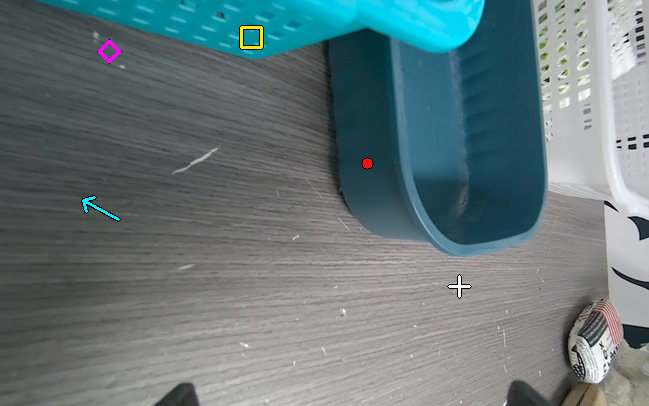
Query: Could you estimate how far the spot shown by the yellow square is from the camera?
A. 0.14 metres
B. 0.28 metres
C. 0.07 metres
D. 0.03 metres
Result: A.
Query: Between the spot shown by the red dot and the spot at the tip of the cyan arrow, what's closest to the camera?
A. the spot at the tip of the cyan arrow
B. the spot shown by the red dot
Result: A.
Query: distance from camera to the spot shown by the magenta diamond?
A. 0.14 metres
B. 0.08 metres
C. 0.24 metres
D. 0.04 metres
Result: A.
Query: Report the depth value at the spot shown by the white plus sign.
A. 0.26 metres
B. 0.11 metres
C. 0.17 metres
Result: A.
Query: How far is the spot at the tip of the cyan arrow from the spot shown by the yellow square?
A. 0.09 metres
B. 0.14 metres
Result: A.
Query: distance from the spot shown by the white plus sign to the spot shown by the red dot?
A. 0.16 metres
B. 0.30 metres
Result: A.
